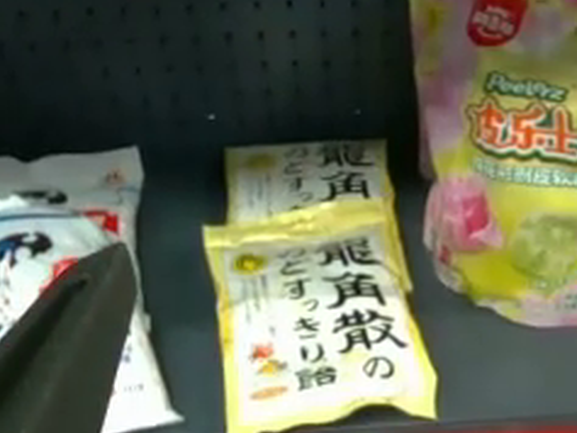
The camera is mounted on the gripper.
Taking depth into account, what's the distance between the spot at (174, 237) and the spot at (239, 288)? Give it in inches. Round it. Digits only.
4
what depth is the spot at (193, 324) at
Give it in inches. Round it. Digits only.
21
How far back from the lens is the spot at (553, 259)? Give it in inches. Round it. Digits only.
19
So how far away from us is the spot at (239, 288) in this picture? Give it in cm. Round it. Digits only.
52
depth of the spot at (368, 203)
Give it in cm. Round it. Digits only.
58
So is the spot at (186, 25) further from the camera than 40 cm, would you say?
Yep.
